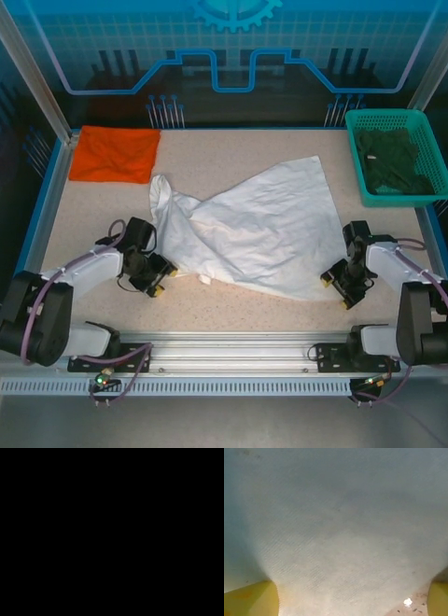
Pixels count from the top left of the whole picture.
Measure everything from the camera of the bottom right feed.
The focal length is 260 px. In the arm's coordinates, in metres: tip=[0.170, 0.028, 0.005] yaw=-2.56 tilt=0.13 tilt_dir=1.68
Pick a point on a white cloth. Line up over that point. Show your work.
White cloth: at (335, 467)
Going straight down, the gripper lands at: (353, 594)
Offset right in the image ~ -0.003 m
Offset up in the image ~ 0.052 m
Image right, in the arm's axes = (cos(yaw), sin(yaw)) = (cos(-2.56), sin(-2.56)) = (-0.836, -0.549)
Image up, in the arm's axes = (-sin(yaw), cos(yaw)) = (0.549, -0.836)
Move = offset right * image right + offset up * image up = -0.003 * (-0.836, -0.549) + 0.052 * (0.549, -0.836) = (0.031, -0.042) m
Goal = tip + move = (0.170, 0.028) + (0.031, -0.042) = (0.201, -0.014) m
Distance to move = sqrt(0.031**2 + (-0.042)**2) = 0.052 m
Lined up before the move (within 0.02 m)? 0.052 >= 0.02, so no
